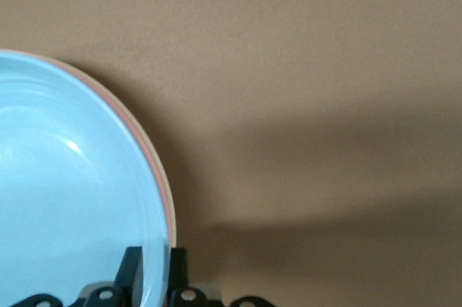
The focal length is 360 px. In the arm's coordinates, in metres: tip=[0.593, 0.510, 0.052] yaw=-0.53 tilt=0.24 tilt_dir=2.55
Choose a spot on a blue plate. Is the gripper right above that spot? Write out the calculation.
Blue plate: pixel (25, 178)
Going straight down, the gripper lands at: (183, 229)
Gap right in the picture ≈ -0.098 m
Gap up in the picture ≈ 0.031 m
Picture right, in the arm's axes = (cos(yaw), sin(yaw)) = (cos(-0.53), sin(-0.53)) = (0.863, -0.506)
Picture up, in the arm's axes = (-sin(yaw), cos(yaw)) = (0.506, 0.863)
Move = gap right · picture right + gap up · picture up = -0.098 · (0.863, -0.506) + 0.031 · (0.506, 0.863) = (-0.069, 0.076) m
Goal = tip + move = (0.593, 0.510) + (-0.069, 0.076) = (0.524, 0.586) m
Length of the move = √((-0.069)² + 0.076²) = 0.103 m
Lined up (within 0.02 m)? 0.103 ≥ 0.02, so no
